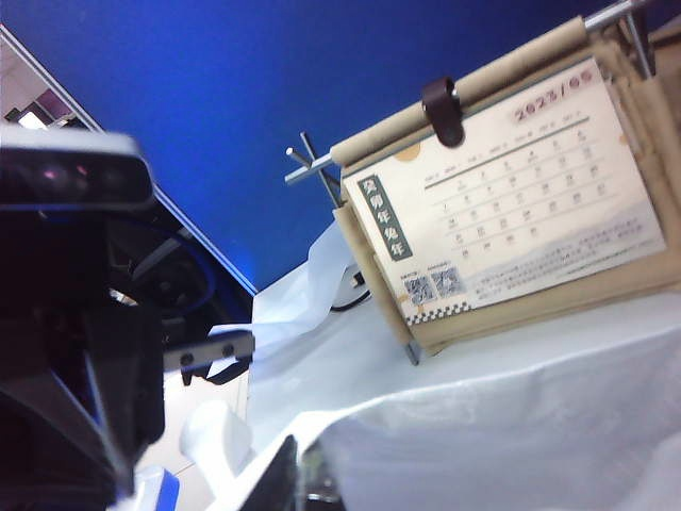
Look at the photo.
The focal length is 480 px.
> Tell me how far into the scene pixel (364,221) sits, measured from the camera.
(A) 6.1 inches
(B) 13.0 inches
(C) 2.9 inches
(B) 13.0 inches
> How far are pixel (510,143) and pixel (364,221) from each other?
(A) 9.1 inches
(B) 4.2 inches
(B) 4.2 inches
> So how far is pixel (125,483) from pixel (600,246)?
(A) 10.0 inches
(B) 37.0 inches
(C) 71.0 inches
(D) 19.2 inches
(A) 10.0 inches
> Relative to pixel (510,143), how far back does pixel (208,172) sit?
(A) 33.2 inches
(B) 4.9 inches
(C) 9.3 inches
(D) 17.5 inches
(C) 9.3 inches
